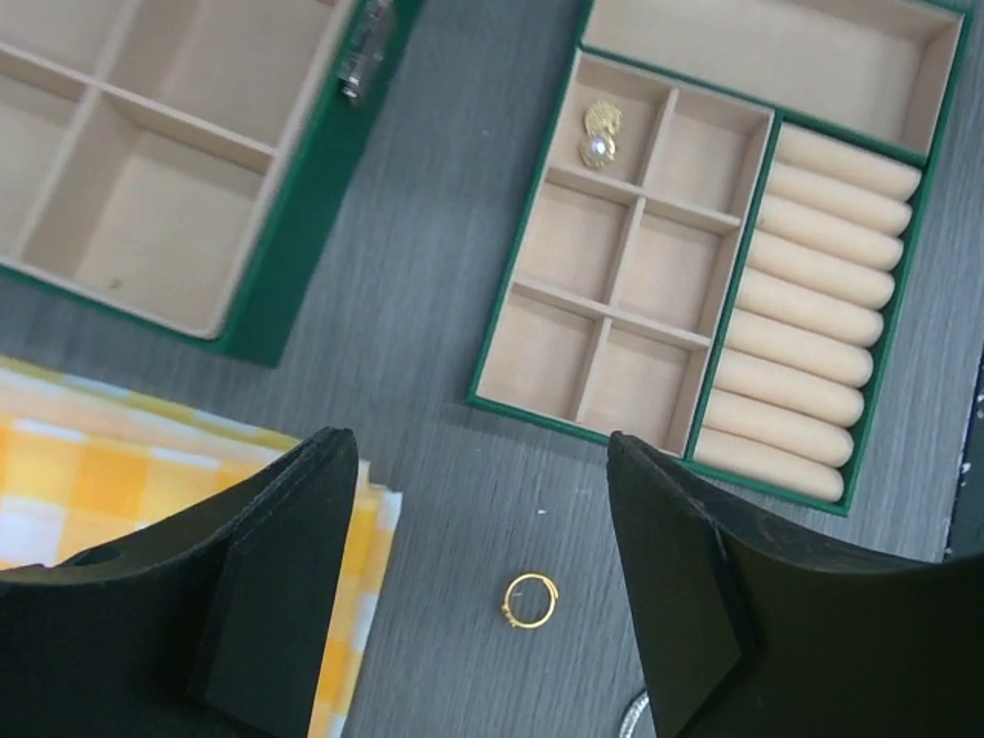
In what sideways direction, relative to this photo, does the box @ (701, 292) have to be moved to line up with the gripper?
left
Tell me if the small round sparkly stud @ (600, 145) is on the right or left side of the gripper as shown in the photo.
right
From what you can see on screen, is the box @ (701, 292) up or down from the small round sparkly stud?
down
